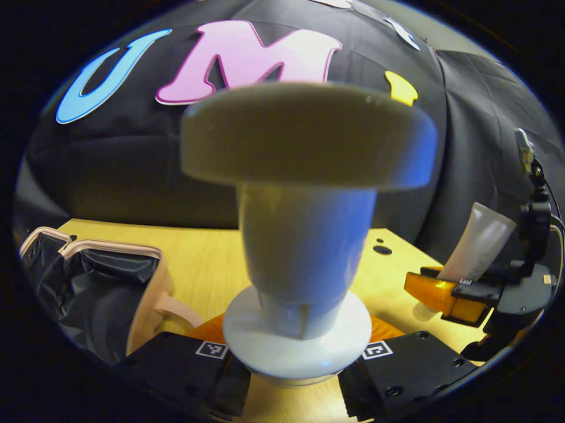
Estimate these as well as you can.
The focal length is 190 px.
the white pump bottle at pixel (305, 235) depth estimate:
1.7 inches.
measured depth of the tabletop at pixel (202, 264):
13.3 inches.
distance from the white pump bottle at pixel (305, 235) to the tabletop at pixel (202, 264):
14.0 inches.
distance from camera to the spot at (248, 338):
2.6 inches.
nearer the camera, the spot at (398, 220) or the spot at (377, 305):
The spot at (377, 305).
distance camera to the spot at (398, 295):
11.2 inches.
